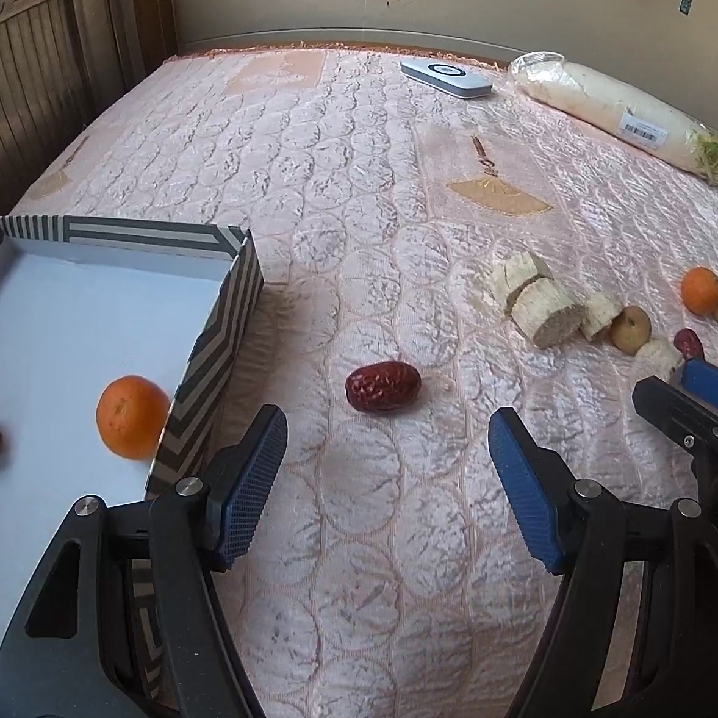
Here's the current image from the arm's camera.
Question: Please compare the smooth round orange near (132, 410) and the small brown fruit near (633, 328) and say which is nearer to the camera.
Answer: The smooth round orange.

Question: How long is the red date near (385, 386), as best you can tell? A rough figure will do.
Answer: 1 inch.

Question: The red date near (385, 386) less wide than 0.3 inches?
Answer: No.

